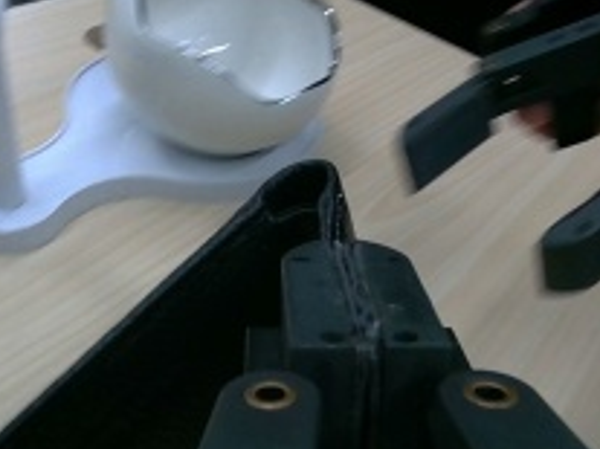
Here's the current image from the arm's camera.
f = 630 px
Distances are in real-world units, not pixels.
**Question:** Please estimate how far the spot at [349, 4] lies from the spot at [30, 82]. Round it.
**Answer:** 14 inches

**Question:** From this vantage point, how far off is the spot at [349, 4]? Round it.
**Answer:** 26 inches

**Question:** What's the depth to the spot at [114, 56]? Round it.
**Answer:** 14 inches

**Question:** Give me the depth of the spot at [76, 59]. Round it.
**Answer:** 19 inches

**Question:** Distance of the spot at [326, 343] from the lens? Round it.
**Answer:** 3 inches

**Question:** Please tell me the depth of the spot at [523, 279] as seen from the camera. Round it.
**Answer:** 15 inches

**Question:** Need depth of the spot at [30, 82] from the camera. Round it.
**Answer:** 17 inches

